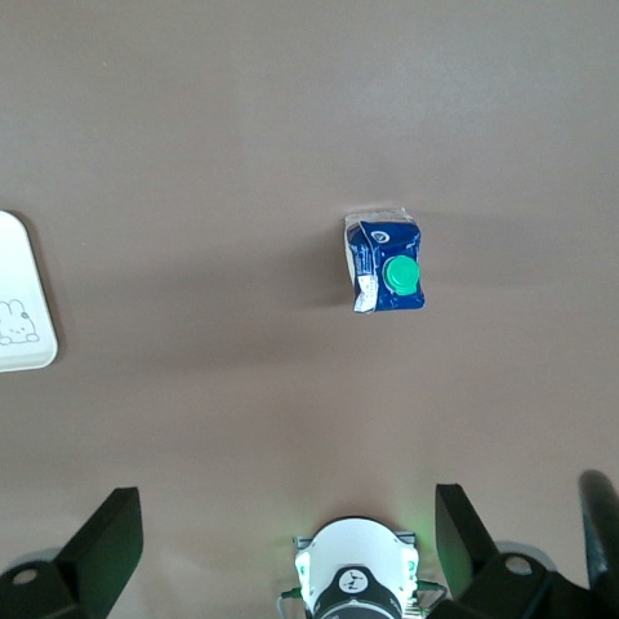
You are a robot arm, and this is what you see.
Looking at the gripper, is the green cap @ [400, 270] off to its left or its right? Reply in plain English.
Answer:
Right, that's it.
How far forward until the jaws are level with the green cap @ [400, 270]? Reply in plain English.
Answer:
Around 28.5 cm forward.
